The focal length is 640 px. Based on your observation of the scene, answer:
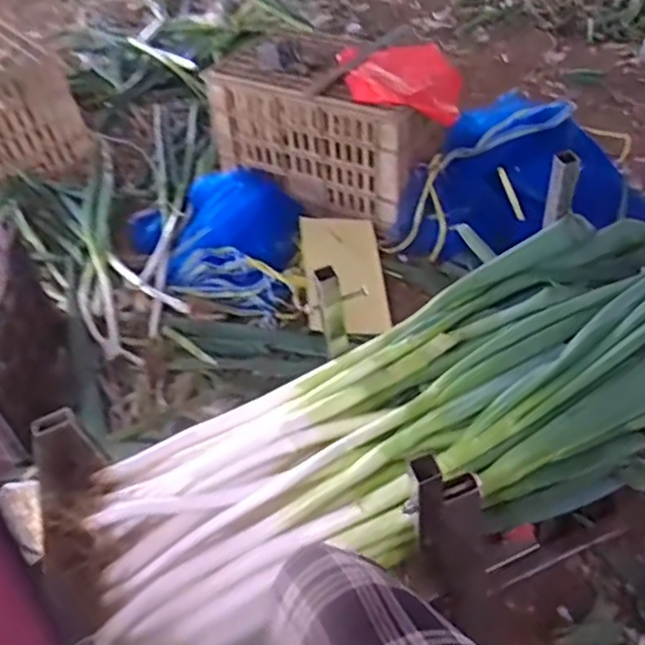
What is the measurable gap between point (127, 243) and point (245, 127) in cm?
37.3

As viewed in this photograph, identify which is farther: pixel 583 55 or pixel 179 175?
pixel 583 55

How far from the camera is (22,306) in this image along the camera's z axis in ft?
4.033

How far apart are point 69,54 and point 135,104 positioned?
0.437 m

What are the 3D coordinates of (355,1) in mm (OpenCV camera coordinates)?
(127, -1268, 2439)

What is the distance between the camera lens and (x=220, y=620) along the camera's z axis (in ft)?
2.403

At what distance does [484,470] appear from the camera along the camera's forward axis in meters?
0.709

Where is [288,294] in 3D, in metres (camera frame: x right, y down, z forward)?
(-0.066, -0.057, 1.281)

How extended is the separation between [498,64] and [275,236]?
1174 millimetres

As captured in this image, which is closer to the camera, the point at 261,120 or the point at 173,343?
the point at 173,343

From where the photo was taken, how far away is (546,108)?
1.314m

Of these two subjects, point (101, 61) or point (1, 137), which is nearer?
point (1, 137)

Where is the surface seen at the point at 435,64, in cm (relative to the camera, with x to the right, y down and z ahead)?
(25.4, -58.2, 138.4)

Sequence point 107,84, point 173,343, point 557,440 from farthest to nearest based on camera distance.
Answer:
point 107,84 → point 173,343 → point 557,440

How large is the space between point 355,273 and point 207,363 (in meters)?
0.352

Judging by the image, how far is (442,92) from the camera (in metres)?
1.375

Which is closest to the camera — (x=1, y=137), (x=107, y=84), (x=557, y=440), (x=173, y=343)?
(x=557, y=440)

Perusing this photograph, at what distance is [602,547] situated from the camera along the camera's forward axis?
0.936 meters

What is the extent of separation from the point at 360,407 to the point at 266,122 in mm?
822

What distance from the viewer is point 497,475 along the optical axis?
703mm

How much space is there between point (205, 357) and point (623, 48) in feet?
5.942

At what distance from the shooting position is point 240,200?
1388 mm

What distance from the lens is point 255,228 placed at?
4.400ft
